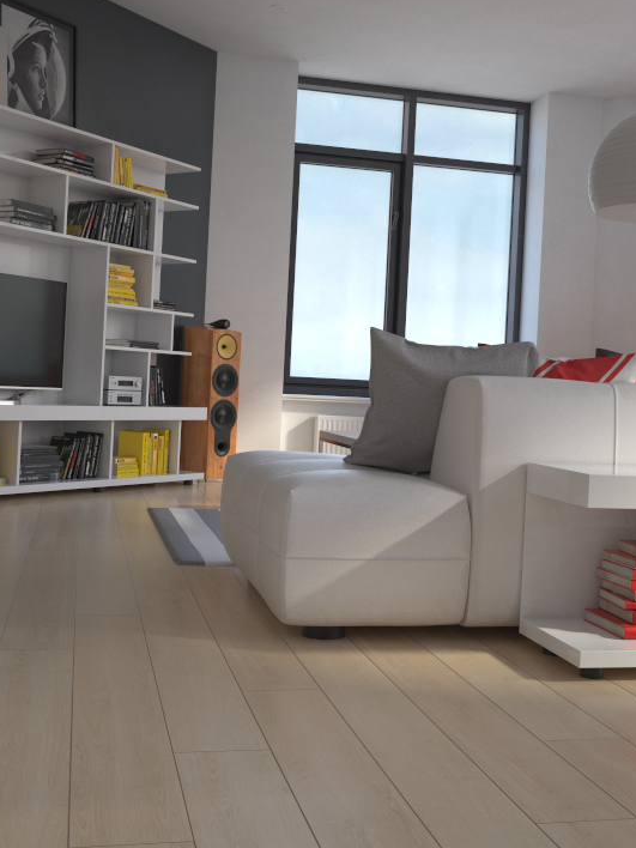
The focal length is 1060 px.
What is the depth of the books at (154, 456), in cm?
663.7
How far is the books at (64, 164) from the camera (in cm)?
612.8
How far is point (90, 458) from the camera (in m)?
6.189
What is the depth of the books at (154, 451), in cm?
673.4
